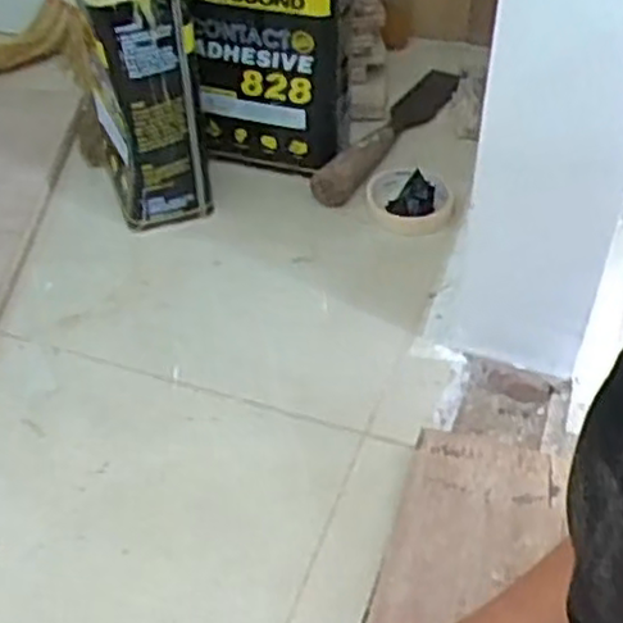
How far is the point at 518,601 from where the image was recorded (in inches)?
15.33

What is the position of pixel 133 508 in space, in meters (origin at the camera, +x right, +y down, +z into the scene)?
(-0.131, 0.145, 0.661)

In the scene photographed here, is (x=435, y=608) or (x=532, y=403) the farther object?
(x=532, y=403)

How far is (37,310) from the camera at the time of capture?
31.75 inches

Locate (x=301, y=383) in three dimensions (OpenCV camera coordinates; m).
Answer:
(-0.008, 0.061, 0.748)

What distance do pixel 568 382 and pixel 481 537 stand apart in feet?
0.679

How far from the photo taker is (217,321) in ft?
2.625

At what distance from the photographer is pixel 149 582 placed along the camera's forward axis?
2.025 ft

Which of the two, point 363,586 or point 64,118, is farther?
point 64,118

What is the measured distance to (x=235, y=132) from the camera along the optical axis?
0.945 meters

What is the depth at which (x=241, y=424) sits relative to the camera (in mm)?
719

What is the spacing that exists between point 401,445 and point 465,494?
3.58 inches

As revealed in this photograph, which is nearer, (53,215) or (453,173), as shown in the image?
(53,215)

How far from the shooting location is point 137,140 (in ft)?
2.656

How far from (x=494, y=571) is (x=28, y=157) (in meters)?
0.661

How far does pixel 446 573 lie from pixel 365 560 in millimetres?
67

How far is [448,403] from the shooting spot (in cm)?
74.0

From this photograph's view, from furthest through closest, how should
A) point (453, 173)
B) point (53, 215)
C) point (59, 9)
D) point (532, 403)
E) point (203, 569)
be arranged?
point (59, 9) → point (453, 173) → point (53, 215) → point (532, 403) → point (203, 569)

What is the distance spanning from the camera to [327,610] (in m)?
0.599

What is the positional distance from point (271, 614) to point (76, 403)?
0.247 meters

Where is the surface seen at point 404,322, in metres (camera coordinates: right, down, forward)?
(0.084, 0.010, 0.800)

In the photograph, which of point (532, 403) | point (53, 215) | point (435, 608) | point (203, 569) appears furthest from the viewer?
point (53, 215)

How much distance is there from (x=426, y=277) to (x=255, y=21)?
11.74 inches
